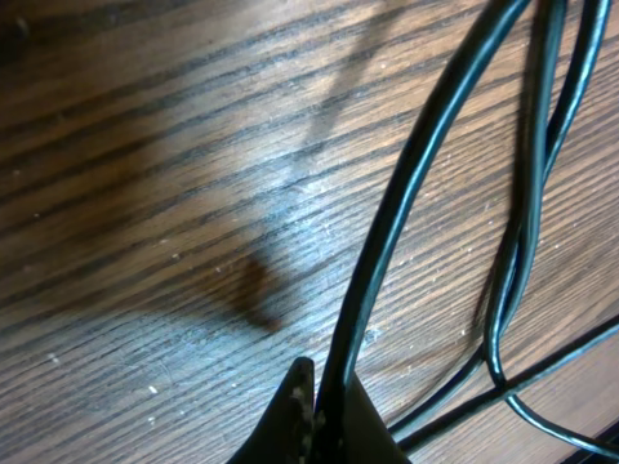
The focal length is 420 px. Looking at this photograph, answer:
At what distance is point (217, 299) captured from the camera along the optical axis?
0.090 metres

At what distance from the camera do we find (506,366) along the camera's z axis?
16.9 cm

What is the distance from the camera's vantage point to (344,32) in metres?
0.071

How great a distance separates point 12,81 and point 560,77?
10.9 cm

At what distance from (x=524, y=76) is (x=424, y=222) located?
1.57 inches

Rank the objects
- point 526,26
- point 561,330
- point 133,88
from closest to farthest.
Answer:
point 133,88
point 526,26
point 561,330

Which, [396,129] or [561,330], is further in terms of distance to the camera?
[561,330]

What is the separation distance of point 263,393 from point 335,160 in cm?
6.7

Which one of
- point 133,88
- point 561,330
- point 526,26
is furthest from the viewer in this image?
point 561,330

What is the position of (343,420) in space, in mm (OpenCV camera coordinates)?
(5, 30, 65)

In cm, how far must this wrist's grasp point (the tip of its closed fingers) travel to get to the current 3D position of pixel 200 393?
3.2

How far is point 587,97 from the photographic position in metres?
0.104

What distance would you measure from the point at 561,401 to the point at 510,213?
0.169 m

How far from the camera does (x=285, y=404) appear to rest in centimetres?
7.1

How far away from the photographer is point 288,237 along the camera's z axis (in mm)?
89

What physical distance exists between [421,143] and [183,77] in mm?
41

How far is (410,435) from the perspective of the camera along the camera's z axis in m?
0.167

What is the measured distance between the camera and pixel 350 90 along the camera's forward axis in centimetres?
7.7

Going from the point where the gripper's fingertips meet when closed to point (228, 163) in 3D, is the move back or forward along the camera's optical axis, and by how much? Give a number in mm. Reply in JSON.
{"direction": "back", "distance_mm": 20}

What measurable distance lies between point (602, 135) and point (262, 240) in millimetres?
102

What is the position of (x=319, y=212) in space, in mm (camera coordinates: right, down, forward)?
(2, -4, 88)

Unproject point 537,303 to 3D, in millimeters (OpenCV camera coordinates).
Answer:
(85, 27, 151)

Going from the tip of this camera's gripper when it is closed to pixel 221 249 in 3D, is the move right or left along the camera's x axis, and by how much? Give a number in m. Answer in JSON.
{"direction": "left", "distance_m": 0.021}

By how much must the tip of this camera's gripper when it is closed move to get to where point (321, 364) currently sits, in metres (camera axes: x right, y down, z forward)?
(0.000, 0.003, 0.022)

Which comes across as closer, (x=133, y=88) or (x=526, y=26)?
(x=133, y=88)

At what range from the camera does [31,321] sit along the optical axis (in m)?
0.076

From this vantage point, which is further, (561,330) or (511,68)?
(561,330)
